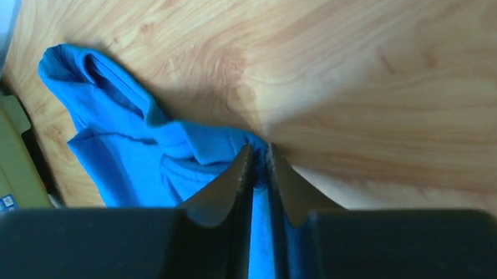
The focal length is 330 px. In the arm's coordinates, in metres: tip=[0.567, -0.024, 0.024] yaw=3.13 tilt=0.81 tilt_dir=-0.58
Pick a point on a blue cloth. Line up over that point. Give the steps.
Blue cloth: at (145, 159)
Spot straight below the gripper: (266, 147)
Error right in the picture ~ -0.110 m
Error up in the picture ~ -0.054 m
Picture right, in the arm's axes = (cos(yaw), sin(yaw)) = (cos(3.13), sin(3.13)) = (-1.000, 0.012)
Picture up, in the arm's axes = (-sin(yaw), cos(yaw)) = (-0.012, -1.000)
Move = error right * picture right + error up * picture up = -0.110 * (-1.000, 0.012) + (-0.054) * (-0.012, -1.000) = (0.111, 0.053) m
New position = tip + move = (0.567, -0.024) + (0.111, 0.053) = (0.678, 0.029) m
Length of the move = sqrt(0.111**2 + 0.053**2) = 0.123 m
Lined up before the move (within 0.02 m)? 0.123 >= 0.02, so no
